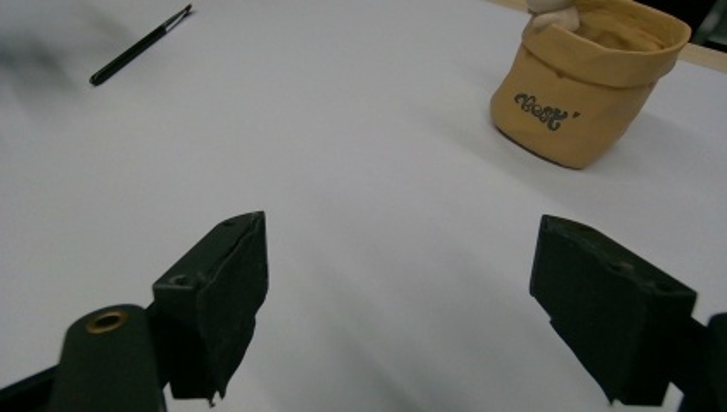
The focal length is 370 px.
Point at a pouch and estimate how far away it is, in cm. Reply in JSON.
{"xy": [587, 72], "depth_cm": 18.9}
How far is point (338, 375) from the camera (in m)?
0.155
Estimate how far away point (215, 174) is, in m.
0.238
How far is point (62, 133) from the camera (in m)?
0.273
